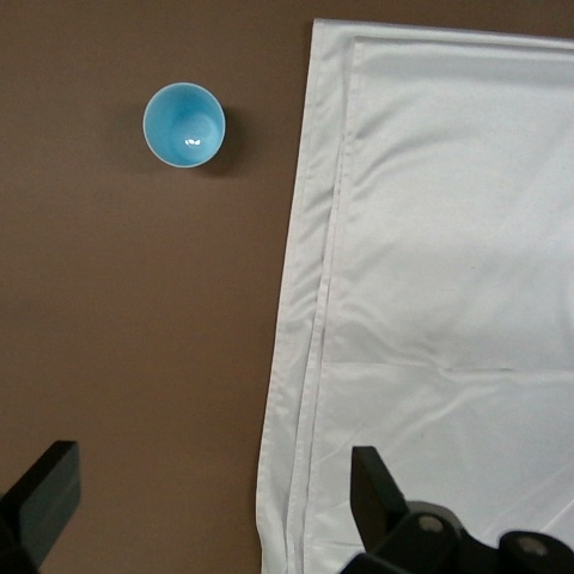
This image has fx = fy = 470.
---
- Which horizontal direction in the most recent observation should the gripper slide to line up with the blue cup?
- left
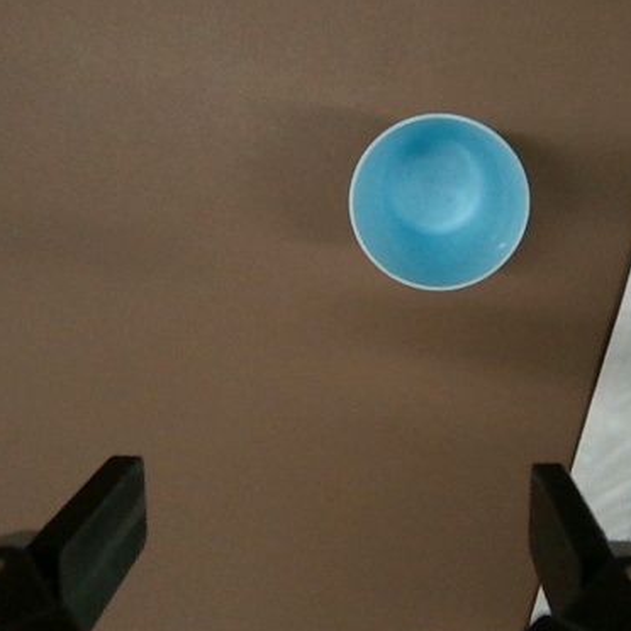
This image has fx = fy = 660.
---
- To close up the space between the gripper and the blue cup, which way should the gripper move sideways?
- right
